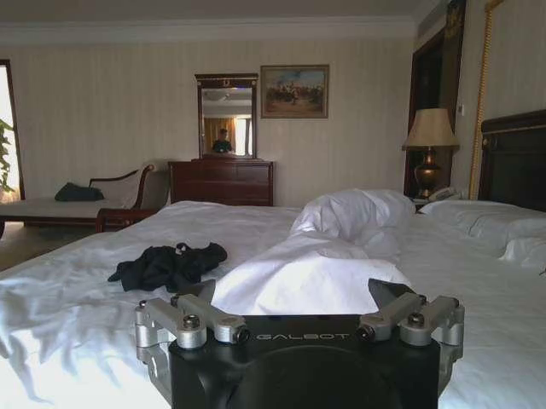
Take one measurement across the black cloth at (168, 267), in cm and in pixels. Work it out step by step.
True span ≈ 26.6 cm
Opposite edges: (117, 267), (214, 267)
Span in the image = 214 - 117 = 97 px
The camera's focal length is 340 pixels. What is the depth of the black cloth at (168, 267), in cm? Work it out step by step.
Depth = focal length × true span / span in the image = 340 × 26.6 / 97 = 93.2 cm
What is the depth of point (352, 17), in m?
3.757
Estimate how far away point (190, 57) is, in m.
3.945
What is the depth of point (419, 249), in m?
1.376
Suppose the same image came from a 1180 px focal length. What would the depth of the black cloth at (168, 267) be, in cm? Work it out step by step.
Depth = focal length × true span / span in the image = 1180 × 26.6 / 97 = 323.6 cm
